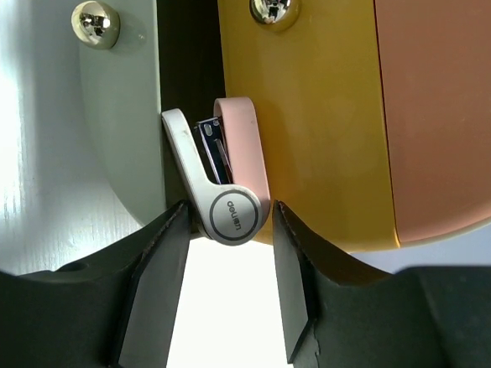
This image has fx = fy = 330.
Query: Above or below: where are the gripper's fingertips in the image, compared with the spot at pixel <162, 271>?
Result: above
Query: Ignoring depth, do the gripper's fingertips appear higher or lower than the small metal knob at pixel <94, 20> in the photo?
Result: lower
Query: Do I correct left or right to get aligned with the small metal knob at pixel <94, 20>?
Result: left
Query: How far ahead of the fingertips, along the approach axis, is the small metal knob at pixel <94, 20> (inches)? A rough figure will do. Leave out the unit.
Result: 3
